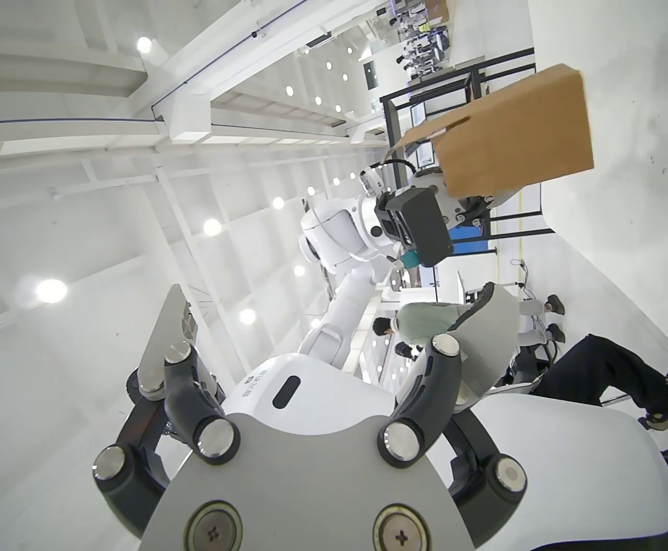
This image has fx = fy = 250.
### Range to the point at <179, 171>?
445.2 centimeters from the camera.

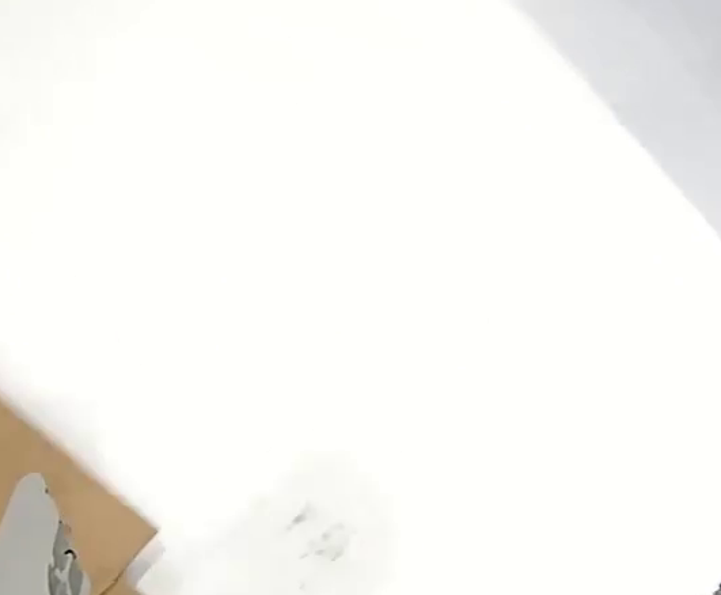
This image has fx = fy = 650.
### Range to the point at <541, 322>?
32.6 centimeters from the camera.

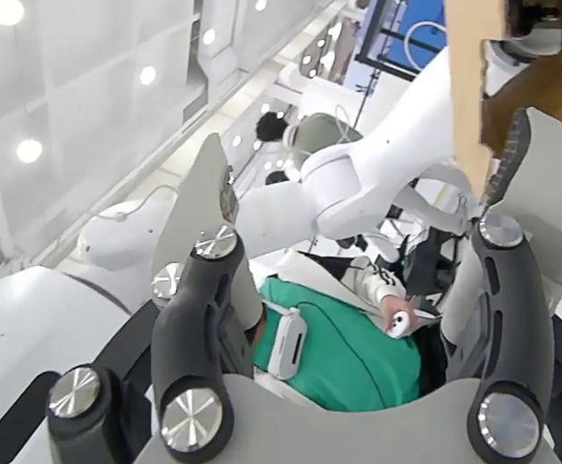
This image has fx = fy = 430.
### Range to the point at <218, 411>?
6.7 centimeters from the camera.

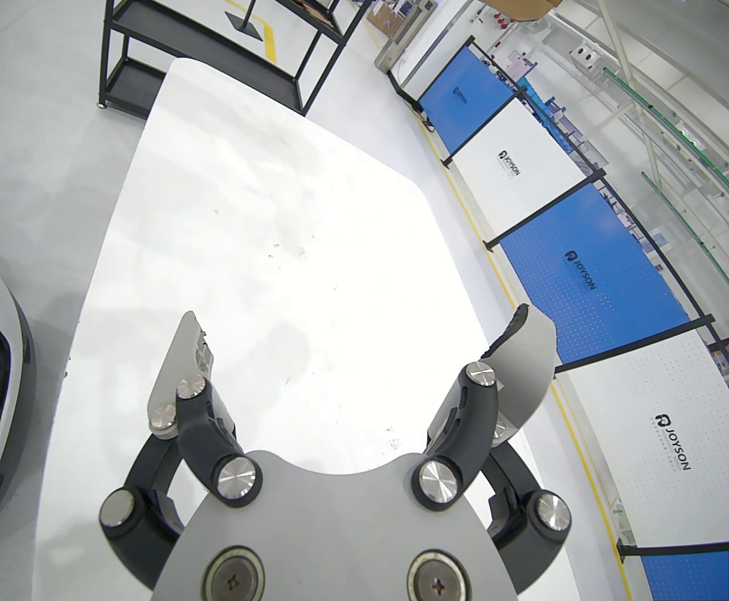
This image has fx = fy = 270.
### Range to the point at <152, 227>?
26.2 centimeters from the camera.

